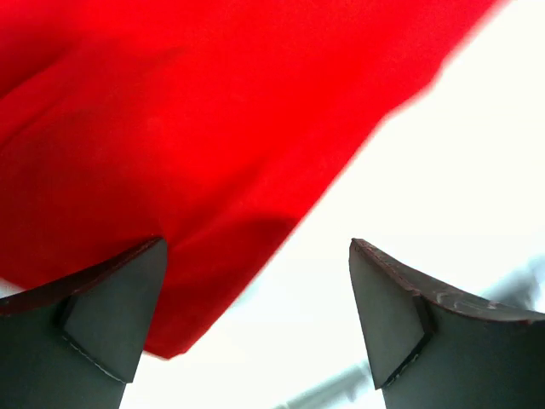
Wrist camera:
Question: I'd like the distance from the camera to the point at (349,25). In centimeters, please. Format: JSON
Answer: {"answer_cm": 14.6}

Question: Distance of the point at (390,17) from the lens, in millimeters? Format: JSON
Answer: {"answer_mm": 154}

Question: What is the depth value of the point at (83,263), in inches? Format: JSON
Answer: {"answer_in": 5.2}

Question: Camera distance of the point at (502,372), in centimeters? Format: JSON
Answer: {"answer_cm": 5.6}

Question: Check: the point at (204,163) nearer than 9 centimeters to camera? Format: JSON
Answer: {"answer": false}

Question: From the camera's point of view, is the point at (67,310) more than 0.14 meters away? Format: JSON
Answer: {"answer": false}

